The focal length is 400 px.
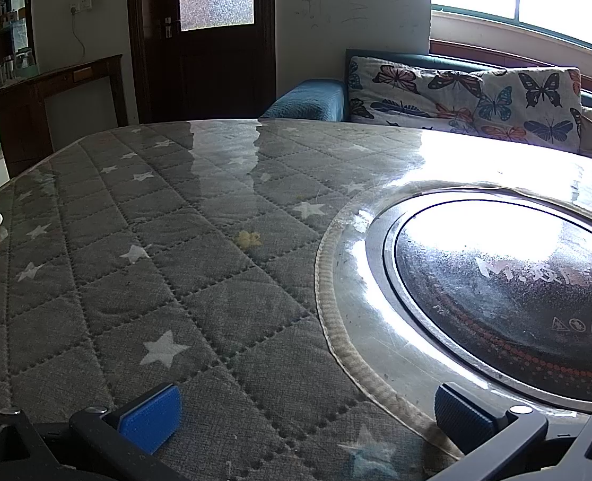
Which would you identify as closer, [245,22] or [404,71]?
[404,71]

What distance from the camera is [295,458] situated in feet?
0.415

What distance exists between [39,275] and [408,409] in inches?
9.67

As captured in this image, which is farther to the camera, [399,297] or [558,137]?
[558,137]

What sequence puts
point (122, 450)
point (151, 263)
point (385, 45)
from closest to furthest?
point (122, 450)
point (151, 263)
point (385, 45)

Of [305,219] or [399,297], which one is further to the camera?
[305,219]

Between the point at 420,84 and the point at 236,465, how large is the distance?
173.1 cm

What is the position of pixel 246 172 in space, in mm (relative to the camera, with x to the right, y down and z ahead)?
(-46, -65, 369)

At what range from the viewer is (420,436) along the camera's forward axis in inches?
5.19

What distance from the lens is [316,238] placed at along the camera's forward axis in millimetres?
261

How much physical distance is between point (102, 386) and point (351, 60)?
5.834ft

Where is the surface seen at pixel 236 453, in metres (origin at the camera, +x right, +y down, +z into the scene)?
(-0.022, 0.077, 0.128)

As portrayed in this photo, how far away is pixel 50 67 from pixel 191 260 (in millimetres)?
2652

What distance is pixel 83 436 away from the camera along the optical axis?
0.240ft

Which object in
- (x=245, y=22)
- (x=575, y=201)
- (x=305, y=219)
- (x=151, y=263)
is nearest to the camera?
(x=151, y=263)

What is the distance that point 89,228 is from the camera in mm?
285

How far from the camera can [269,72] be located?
75.57 inches

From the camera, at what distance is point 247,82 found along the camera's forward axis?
2088 mm

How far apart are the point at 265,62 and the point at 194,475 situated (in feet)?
6.726

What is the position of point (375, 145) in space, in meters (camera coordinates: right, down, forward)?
(0.091, -0.113, 0.446)

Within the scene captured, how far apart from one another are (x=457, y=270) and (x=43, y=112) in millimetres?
2596

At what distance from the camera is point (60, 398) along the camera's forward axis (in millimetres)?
146

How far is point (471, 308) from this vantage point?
8.00 inches
